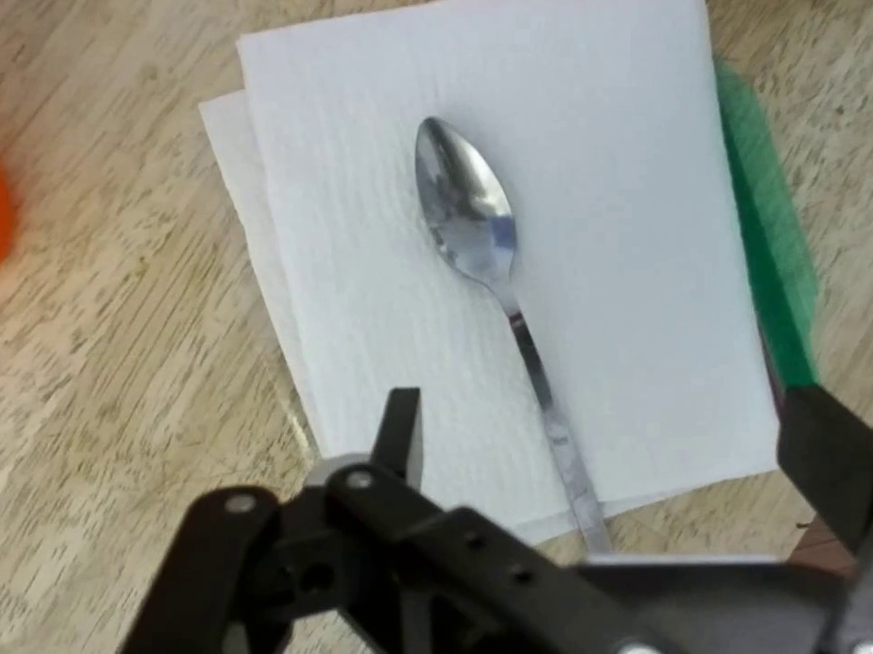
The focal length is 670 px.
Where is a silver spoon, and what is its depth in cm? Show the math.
Location: (461, 192)
Edges: (425, 120), (591, 485)
Size in pixels = √((591 − 425)² + (485 − 120)²) = 401 px
Real size ≈ 12.8 cm
Depth = focal length × real size / size in pixels = 670 × 12.8 / 401 = 21.4 cm
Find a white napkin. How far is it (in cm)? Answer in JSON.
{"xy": [570, 80], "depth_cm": 21.1}
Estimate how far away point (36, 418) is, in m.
0.213
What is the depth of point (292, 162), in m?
0.209
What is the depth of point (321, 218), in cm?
20.9
